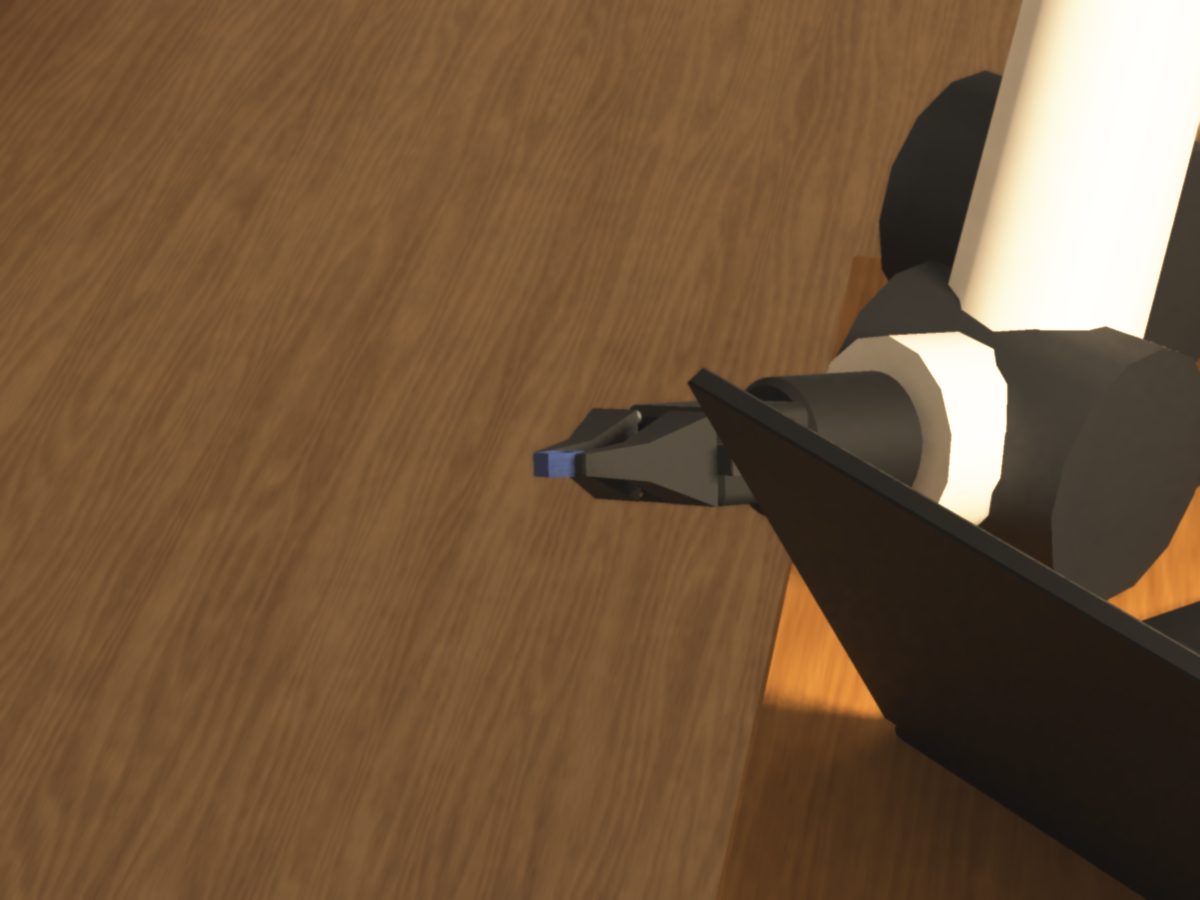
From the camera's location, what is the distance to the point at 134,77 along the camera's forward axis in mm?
4241

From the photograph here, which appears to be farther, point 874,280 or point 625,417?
point 874,280

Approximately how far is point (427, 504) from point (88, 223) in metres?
0.685

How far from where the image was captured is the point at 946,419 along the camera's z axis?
4.778ft

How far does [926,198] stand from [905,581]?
1.104 ft

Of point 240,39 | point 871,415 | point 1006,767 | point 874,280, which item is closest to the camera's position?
point 1006,767

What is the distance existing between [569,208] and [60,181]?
0.515 m

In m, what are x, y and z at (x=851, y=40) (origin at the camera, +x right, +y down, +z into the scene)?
(0.286, -0.466, 4.465)

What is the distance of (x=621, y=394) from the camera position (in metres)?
3.570

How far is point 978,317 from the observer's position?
4.931 feet

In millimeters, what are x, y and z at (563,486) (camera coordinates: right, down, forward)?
(-32, 32, 3393)

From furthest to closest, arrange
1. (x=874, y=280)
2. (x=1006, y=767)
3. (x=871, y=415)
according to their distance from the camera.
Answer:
1. (x=874, y=280)
2. (x=871, y=415)
3. (x=1006, y=767)

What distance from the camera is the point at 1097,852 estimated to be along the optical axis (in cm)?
134.1

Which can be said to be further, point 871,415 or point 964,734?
point 871,415

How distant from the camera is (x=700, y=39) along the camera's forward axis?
4.442 m

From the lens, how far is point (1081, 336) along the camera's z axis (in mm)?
1487

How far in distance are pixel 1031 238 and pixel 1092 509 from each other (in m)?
0.107

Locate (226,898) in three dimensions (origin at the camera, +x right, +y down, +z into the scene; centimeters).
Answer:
(-26.4, 31.7, 277.3)

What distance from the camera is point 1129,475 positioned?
4.902 ft

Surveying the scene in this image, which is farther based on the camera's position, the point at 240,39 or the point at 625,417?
the point at 240,39

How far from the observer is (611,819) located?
2897mm

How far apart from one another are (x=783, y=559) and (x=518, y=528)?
0.741ft

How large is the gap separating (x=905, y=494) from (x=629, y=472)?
0.184 m
